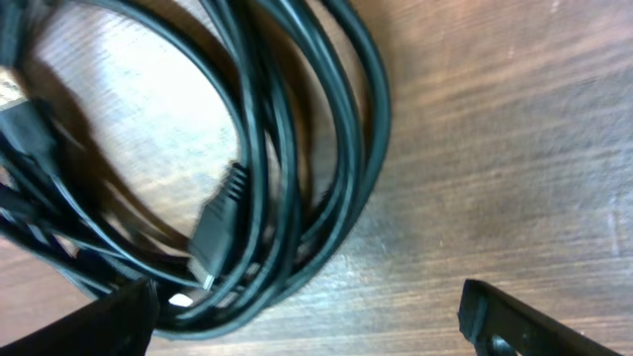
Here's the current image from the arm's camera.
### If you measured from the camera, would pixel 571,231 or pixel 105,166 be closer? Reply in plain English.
Pixel 571,231 is closer.

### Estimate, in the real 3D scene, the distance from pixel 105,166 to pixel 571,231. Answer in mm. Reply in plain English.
I'd say 172 millimetres.

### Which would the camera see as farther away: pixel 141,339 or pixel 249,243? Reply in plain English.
Pixel 249,243 is further away.

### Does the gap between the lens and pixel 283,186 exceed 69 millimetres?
Yes.

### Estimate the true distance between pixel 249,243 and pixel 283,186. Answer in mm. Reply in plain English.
About 25 millimetres.

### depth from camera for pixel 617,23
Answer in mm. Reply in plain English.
Estimated at 76 millimetres.

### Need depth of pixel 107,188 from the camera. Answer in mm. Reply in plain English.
Somewhere near 138 millimetres.

